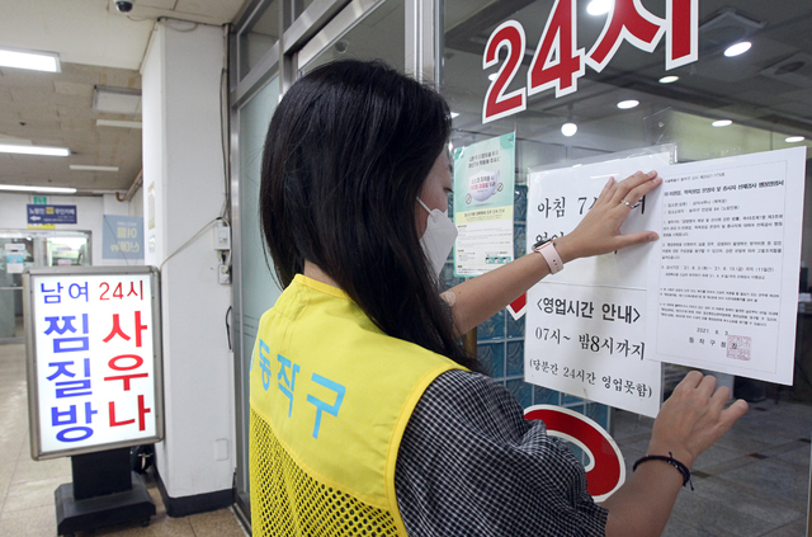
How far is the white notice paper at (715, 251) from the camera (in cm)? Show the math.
Endpoints: (736, 155), (724, 373)
Real span ≈ 30.2 cm
Span in pixels = √((736 - 724)² + (373 - 155)²) = 218 px
Focal length ≈ 530 px
Distance from the camera = focal length · real span / span in pixels = 530 · 30.2 / 218 = 73.4 cm
